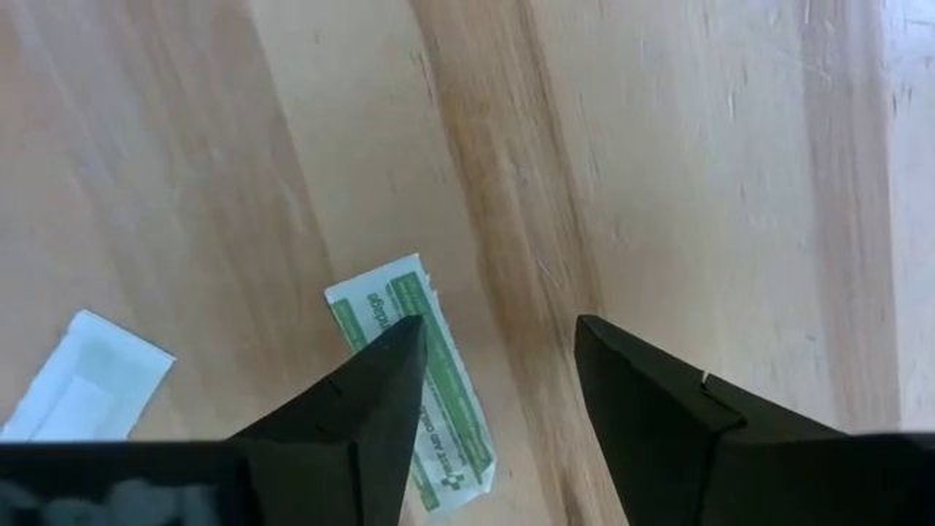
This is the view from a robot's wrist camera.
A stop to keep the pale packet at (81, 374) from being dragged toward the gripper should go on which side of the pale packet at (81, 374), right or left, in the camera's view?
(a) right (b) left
a
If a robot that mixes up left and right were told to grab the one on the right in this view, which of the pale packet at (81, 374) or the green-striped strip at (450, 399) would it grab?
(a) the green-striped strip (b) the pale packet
b
